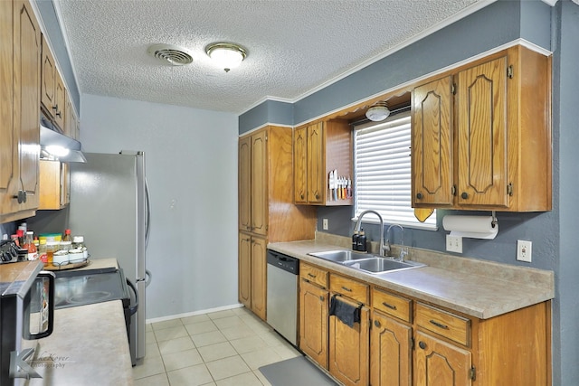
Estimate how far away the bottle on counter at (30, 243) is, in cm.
212.9
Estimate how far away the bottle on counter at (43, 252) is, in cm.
235.4
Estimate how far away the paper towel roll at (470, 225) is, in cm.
205.3
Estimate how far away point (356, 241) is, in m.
2.965
